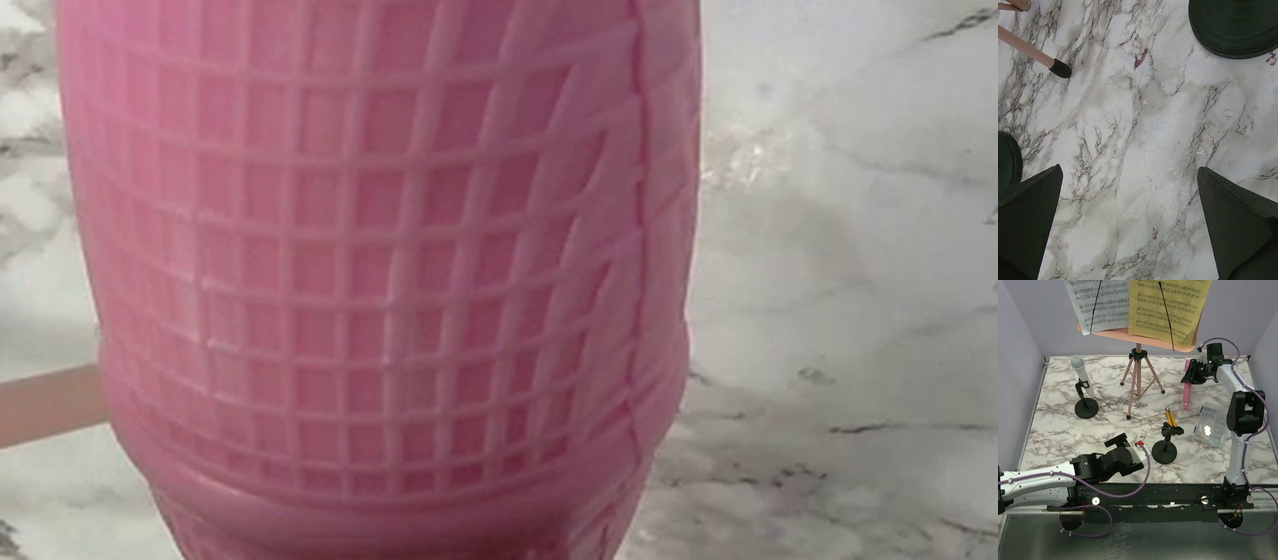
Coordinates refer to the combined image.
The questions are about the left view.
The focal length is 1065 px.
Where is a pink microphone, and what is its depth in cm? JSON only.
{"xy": [383, 187], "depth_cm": 6.1}
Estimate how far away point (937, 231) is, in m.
0.175
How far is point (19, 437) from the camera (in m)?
0.216
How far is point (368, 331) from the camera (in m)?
0.066
